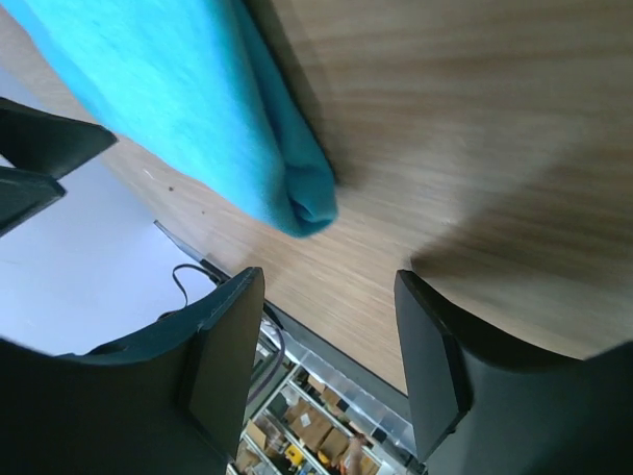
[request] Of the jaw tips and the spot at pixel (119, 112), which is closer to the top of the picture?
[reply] the spot at pixel (119, 112)
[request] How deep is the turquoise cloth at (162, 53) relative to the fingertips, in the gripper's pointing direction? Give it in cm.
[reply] around 2.2 cm
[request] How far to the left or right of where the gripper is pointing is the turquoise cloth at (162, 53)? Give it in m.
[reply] 0.043 m left
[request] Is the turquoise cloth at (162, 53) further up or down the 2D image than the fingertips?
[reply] up
